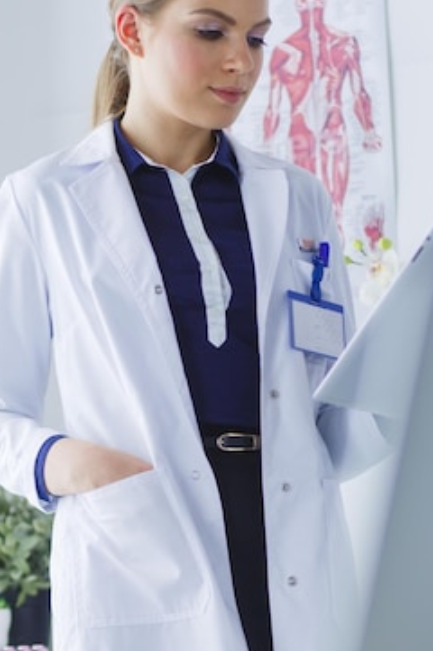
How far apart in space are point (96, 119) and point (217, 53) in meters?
0.26

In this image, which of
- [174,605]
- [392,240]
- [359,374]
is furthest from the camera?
[392,240]

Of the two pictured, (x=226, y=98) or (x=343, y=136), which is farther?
(x=343, y=136)

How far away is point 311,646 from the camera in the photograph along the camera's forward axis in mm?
1709

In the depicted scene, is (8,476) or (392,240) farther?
(392,240)

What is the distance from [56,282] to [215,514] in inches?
13.9

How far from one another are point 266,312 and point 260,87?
172 centimetres

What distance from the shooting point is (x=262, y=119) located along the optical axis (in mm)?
3471

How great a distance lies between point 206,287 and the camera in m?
1.84

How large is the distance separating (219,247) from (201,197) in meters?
0.09

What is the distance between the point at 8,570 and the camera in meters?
3.24

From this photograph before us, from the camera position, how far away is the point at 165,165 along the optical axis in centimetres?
198

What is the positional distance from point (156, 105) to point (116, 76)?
0.17 m

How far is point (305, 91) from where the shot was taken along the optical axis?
11.3 feet

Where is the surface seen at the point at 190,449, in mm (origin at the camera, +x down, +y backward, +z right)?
(133, -1732, -28)

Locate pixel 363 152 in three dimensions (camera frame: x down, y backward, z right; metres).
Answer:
(-0.36, -3.36, 0.30)

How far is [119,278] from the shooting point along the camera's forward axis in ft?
6.04

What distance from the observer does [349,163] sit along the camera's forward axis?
133 inches

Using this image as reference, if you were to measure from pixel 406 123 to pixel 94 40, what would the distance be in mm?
788

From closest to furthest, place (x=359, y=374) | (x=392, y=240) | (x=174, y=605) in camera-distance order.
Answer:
(x=359, y=374)
(x=174, y=605)
(x=392, y=240)

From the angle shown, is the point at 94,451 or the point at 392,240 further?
the point at 392,240

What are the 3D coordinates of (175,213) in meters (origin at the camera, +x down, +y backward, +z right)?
(-0.13, -1.92, -0.05)

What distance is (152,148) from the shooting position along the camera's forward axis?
1986 mm
